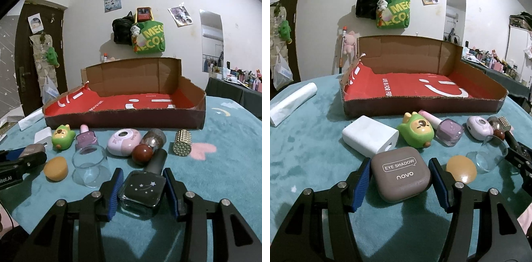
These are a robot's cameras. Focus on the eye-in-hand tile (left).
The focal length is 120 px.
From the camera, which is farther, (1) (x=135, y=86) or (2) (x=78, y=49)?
(2) (x=78, y=49)

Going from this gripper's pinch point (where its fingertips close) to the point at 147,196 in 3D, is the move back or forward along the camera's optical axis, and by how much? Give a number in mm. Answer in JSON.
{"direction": "back", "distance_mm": 46}

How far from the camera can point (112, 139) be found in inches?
6.56

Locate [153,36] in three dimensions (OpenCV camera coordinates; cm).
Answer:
(18.7, -92.1, 93.1)

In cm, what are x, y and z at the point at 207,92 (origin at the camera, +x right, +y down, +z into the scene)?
(88.4, -47.1, 119.9)

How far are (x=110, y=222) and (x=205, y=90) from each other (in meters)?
1.574

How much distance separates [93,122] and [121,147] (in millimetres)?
107

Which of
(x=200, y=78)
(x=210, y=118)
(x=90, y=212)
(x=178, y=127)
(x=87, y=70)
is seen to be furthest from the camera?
(x=200, y=78)

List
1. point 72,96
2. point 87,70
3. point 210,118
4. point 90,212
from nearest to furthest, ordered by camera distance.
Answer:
point 90,212 → point 210,118 → point 72,96 → point 87,70

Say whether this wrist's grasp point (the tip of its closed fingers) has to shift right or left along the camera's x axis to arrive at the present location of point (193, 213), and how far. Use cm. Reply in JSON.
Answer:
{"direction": "right", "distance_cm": 2.1}

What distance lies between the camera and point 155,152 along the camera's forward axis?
132mm

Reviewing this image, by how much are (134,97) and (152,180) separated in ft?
1.182

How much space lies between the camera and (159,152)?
130mm

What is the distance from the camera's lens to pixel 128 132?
6.87 inches

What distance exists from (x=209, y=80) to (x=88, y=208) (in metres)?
1.538

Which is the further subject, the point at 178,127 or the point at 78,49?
the point at 78,49

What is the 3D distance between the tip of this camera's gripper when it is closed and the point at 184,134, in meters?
0.079

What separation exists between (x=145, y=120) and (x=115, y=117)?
0.054 m

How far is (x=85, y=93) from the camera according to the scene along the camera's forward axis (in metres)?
0.423

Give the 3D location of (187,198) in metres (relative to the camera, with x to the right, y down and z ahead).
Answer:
(0.035, 0.043, 0.064)

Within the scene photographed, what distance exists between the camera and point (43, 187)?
0.397ft

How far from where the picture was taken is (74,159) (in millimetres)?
123

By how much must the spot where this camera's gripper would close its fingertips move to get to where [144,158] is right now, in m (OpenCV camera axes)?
(0.002, -0.015, 0.011)

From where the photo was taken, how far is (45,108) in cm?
25.0

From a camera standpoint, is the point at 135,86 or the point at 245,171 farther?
the point at 135,86

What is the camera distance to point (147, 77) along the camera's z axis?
409 millimetres

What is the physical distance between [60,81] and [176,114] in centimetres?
164.5
